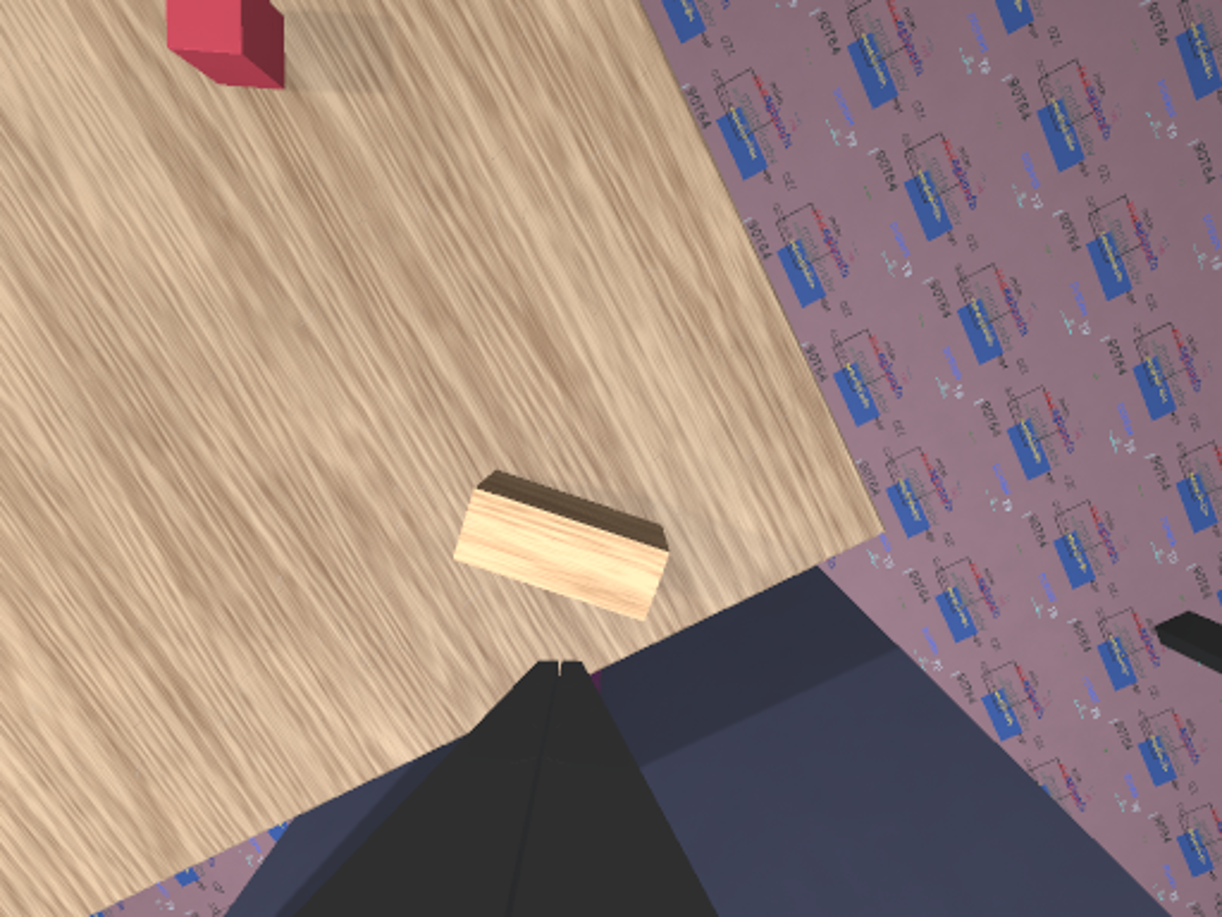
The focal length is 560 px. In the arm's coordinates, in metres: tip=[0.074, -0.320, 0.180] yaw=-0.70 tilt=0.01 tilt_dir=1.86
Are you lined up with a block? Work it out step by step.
Block: at (564, 543)
Going straight down, the gripper lands at: (593, 501)
Offset right in the picture ≈ -0.011 m
Offset up in the picture ≈ -0.008 m
Picture right, in the arm's axes = (cos(yaw), sin(yaw)) = (cos(-0.70), sin(-0.70)) = (0.765, -0.644)
Picture up, in the arm's axes = (-sin(yaw), cos(yaw)) = (0.644, 0.765)
Move = offset right × picture right + offset up × picture up = -0.011 × (0.765, -0.644) + (-0.008) × (0.644, 0.765) = (-0.014, 0.001) m
New position = tip + move = (0.074, -0.320) + (-0.014, 0.001) = (0.060, -0.319) m
Length of the move = √((-0.014)² + 0.001²) = 0.014 m
Lined up (within 0.02 m)? 0.014 < 0.02, so yes
